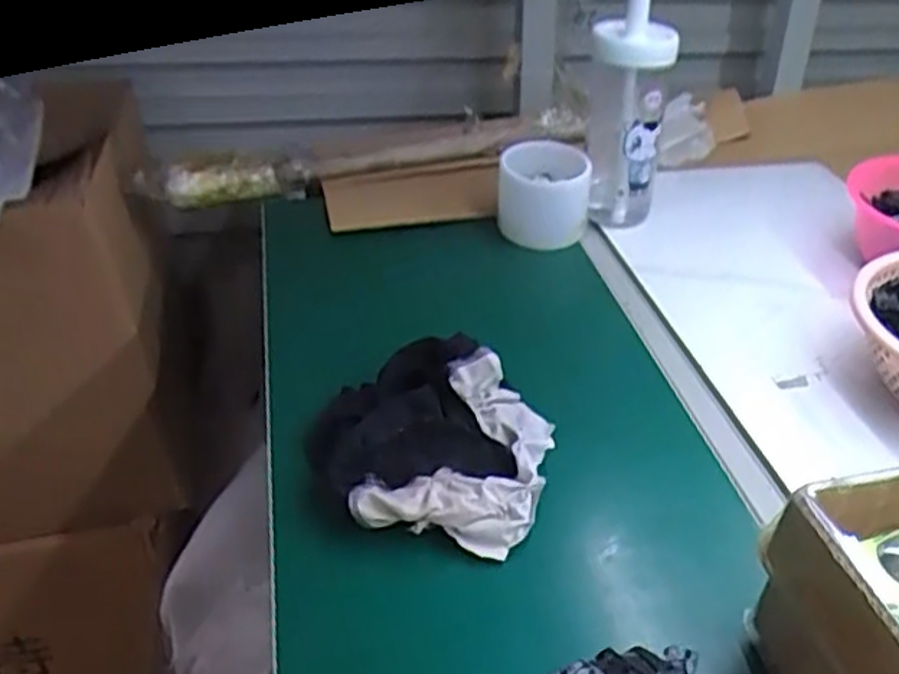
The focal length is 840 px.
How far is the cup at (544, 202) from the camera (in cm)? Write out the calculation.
Opposite edges: (546, 139), (546, 251)
True size ≈ 11.1 cm
Apparent size = 251 − 139 = 112 px
Distance = focal length × true size / apparent size = 840 × 11.1 / 112 = 83.2 cm
